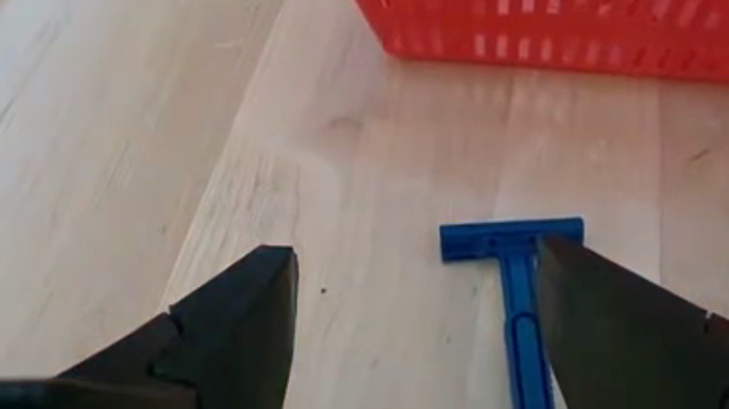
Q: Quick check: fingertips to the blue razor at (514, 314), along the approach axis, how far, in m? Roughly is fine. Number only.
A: 0.05
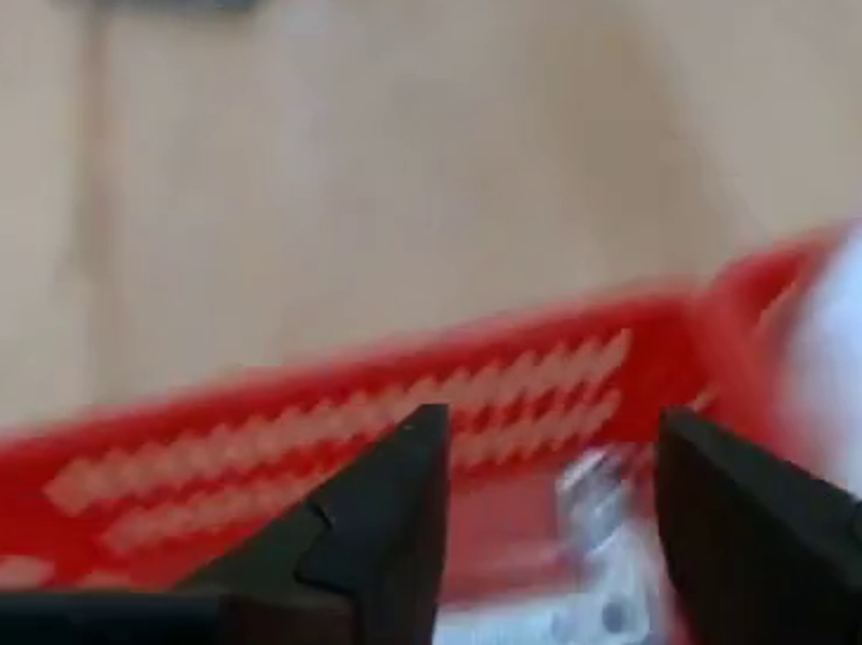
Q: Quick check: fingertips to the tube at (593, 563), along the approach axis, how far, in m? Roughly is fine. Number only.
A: 0.05
